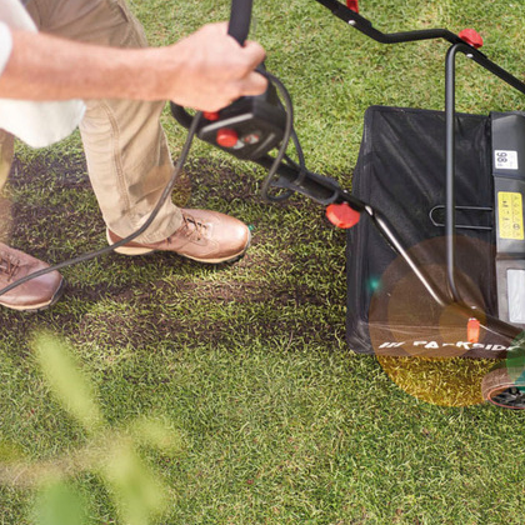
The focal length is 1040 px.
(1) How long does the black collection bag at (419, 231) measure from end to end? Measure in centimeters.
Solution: 47.8 cm
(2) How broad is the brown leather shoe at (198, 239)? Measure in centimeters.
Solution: 11.5 cm
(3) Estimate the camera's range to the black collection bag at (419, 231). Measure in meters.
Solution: 2.019 m
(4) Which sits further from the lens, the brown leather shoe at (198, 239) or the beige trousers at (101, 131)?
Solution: the brown leather shoe
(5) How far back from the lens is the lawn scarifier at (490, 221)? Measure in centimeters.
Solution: 200.1 cm
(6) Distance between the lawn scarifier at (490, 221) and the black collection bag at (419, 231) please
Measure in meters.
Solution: 0.138 m
